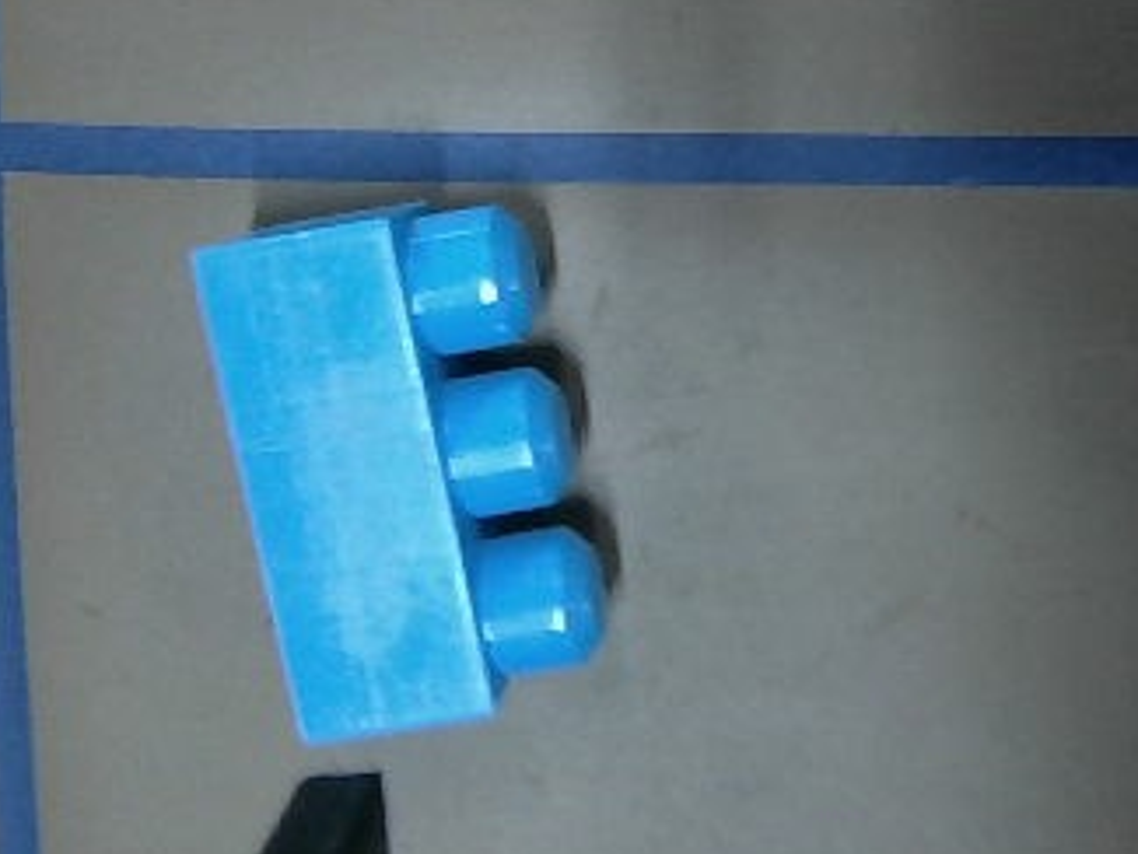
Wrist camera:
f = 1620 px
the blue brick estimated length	9.5 cm
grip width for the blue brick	6.1 cm
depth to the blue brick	29.3 cm
